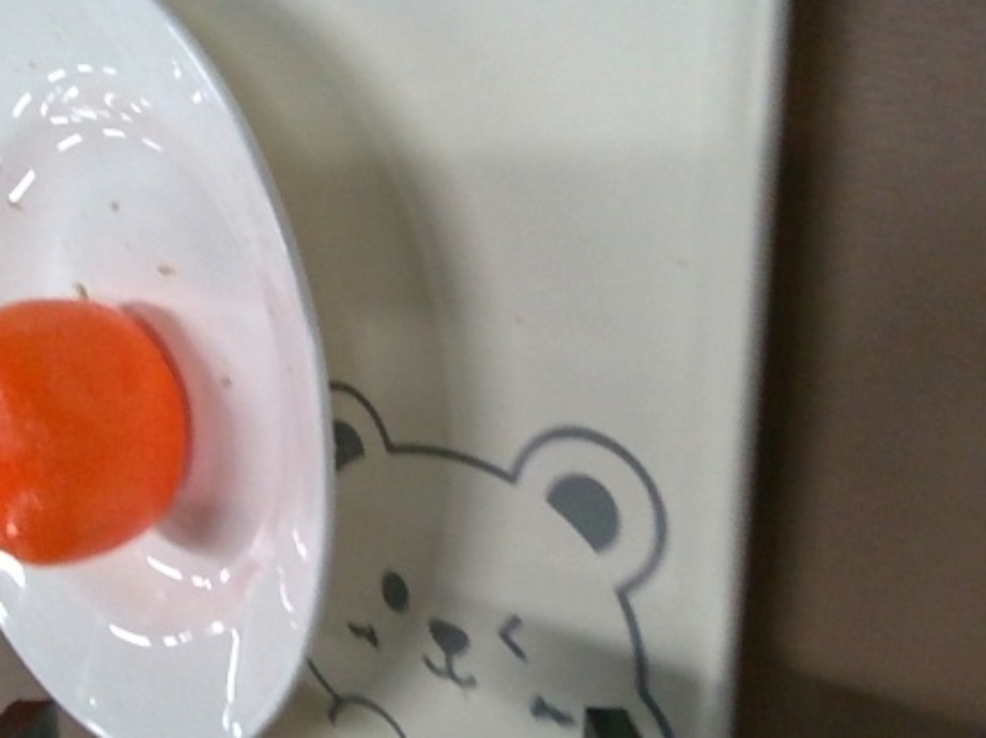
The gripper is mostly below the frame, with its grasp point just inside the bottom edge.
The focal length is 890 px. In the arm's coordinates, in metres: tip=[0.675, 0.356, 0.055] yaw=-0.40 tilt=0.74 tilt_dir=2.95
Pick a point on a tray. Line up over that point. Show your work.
Tray: pixel (506, 95)
Going straight down, the gripper lands at: (499, 616)
Offset right in the image ~ 0.000 m
Offset up in the image ~ 0.113 m
Image right, in the arm's axes = (cos(yaw), sin(yaw)) = (cos(-0.40), sin(-0.40)) = (0.921, -0.389)
Image up, in the arm's axes = (-sin(yaw), cos(yaw)) = (0.389, 0.921)
Move = offset right * image right + offset up * image up = 0.000 * (0.921, -0.389) + 0.113 * (0.389, 0.921) = (0.044, 0.104) m
New position = tip + move = (0.675, 0.356) + (0.044, 0.104) = (0.719, 0.460) m
Length of the move = sqrt(0.044**2 + 0.104**2) = 0.113 m
Lined up before the move (within 0.02 m)? 0.113 >= 0.02, so no
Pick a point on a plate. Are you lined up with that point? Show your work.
Plate: pixel (72, 157)
Going straight down, the gripper lands at: (499, 616)
Offset right in the image ~ -0.136 m
Offset up in the image ~ 0.104 m
Image right, in the arm's axes = (cos(yaw), sin(yaw)) = (cos(-0.40), sin(-0.40)) = (0.921, -0.389)
Image up, in the arm's axes = (-sin(yaw), cos(yaw)) = (0.389, 0.921)
Move = offset right * image right + offset up * image up = -0.136 * (0.921, -0.389) + 0.104 * (0.389, 0.921) = (-0.085, 0.149) m
New position = tip + move = (0.675, 0.356) + (-0.085, 0.149) = (0.590, 0.505) m
Length of the move = sqrt((-0.085)**2 + 0.149**2) = 0.172 m
Lined up (within 0.02 m)? 0.172 >= 0.02, so no
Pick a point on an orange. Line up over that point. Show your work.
Orange: pixel (51, 398)
Going straight down, the gripper lands at: (499, 616)
Offset right in the image ~ -0.100 m
Offset up in the image ~ 0.046 m
Image right, in the arm's axes = (cos(yaw), sin(yaw)) = (cos(-0.40), sin(-0.40)) = (0.921, -0.389)
Image up, in the arm's axes = (-sin(yaw), cos(yaw)) = (0.389, 0.921)
Move = offset right * image right + offset up * image up = -0.100 * (0.921, -0.389) + 0.046 * (0.389, 0.921) = (-0.074, 0.081) m
New position = tip + move = (0.675, 0.356) + (-0.074, 0.081) = (0.601, 0.437) m
Length of the move = sqrt((-0.074)**2 + 0.081**2) = 0.110 m
Lined up before the move (within 0.02 m)? 0.110 >= 0.02, so no
